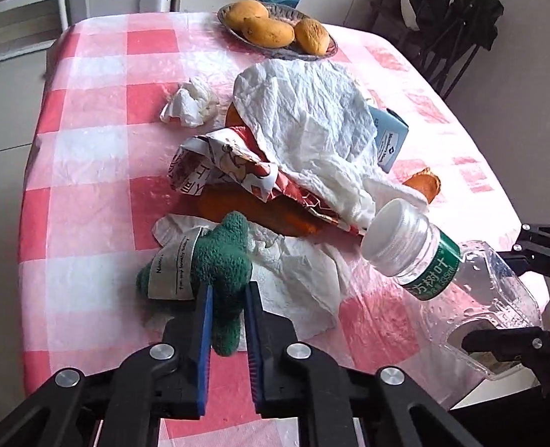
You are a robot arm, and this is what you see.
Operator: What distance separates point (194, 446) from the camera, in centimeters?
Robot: 12.3 centimeters
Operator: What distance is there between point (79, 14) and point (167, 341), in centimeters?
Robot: 122.3 centimeters
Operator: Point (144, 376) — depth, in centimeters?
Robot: 6.4 centimeters
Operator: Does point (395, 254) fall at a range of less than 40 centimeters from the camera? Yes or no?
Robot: yes
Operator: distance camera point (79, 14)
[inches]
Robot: 29.6 inches
